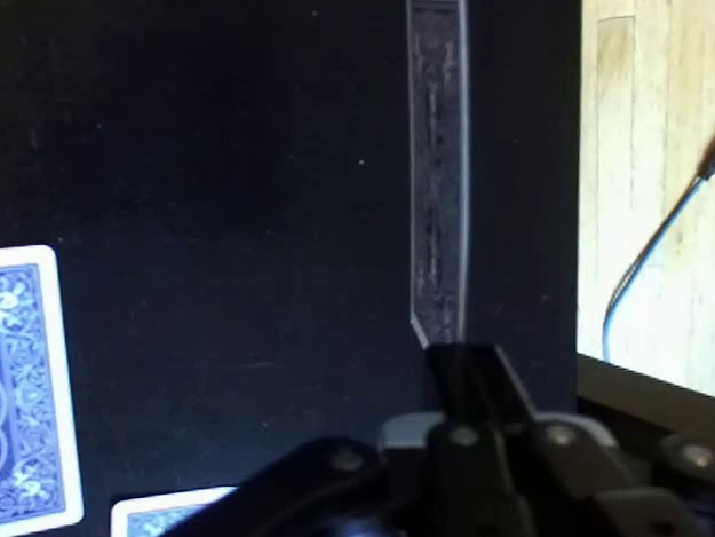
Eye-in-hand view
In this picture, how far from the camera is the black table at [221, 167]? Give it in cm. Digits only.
25.5
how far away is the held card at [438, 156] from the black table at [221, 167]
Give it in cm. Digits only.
9.8
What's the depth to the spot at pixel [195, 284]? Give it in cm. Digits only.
26.1
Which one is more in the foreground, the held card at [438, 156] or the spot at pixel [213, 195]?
held card at [438, 156]
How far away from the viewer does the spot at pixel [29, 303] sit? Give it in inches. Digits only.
9.5
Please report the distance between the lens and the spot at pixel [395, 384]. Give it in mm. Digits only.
299
